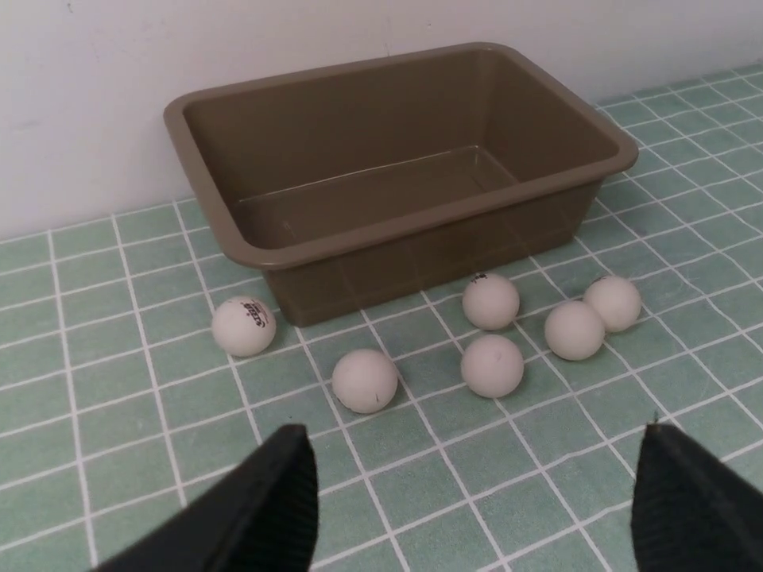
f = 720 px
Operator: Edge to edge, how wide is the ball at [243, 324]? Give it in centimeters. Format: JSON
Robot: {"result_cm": 4.0}
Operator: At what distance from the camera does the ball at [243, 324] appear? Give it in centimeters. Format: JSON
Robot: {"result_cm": 45.6}
